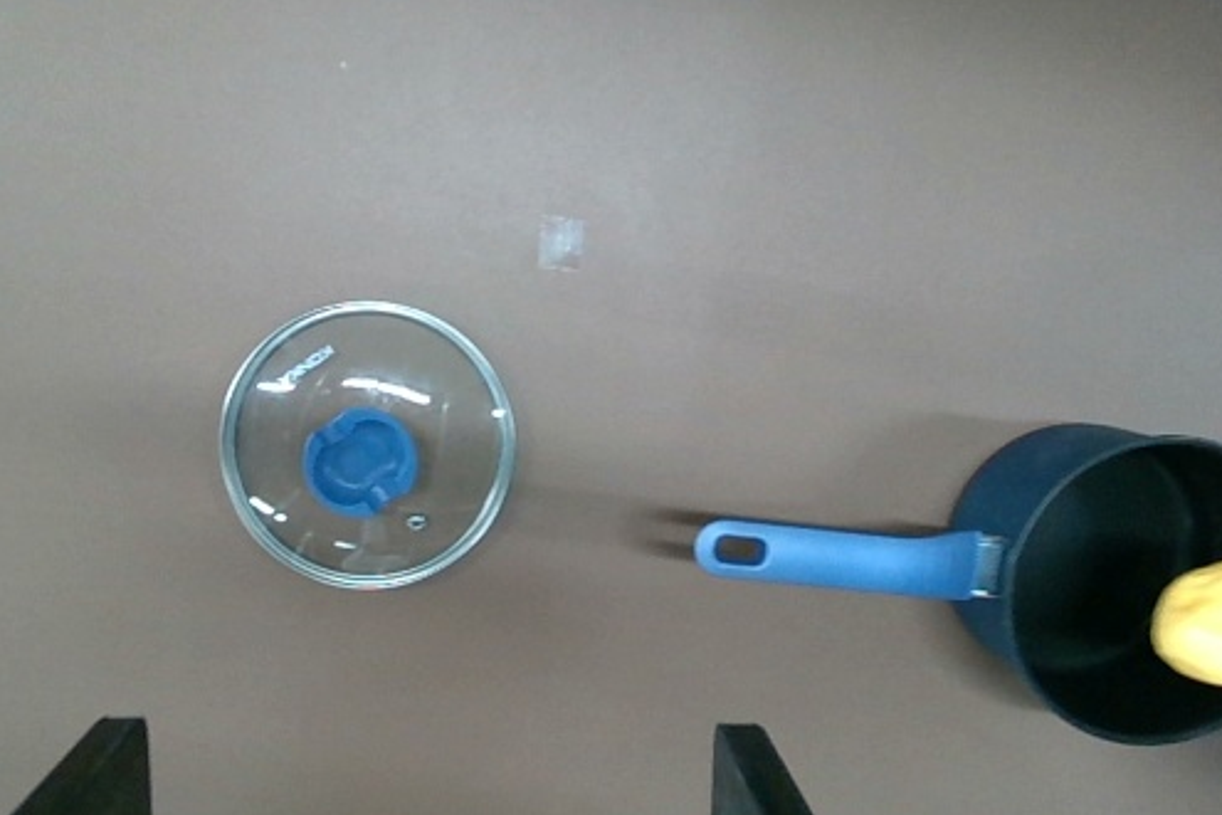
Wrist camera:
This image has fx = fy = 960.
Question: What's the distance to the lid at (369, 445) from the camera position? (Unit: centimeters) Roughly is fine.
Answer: I'd say 52 centimeters.

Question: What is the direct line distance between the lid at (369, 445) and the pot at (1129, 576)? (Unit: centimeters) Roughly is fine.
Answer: About 47 centimeters apart.

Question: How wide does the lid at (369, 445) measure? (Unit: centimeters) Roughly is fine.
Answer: About 17 centimeters, judging by the image.

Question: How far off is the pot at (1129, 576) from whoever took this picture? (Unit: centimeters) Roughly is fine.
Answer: 58 centimeters from the camera.

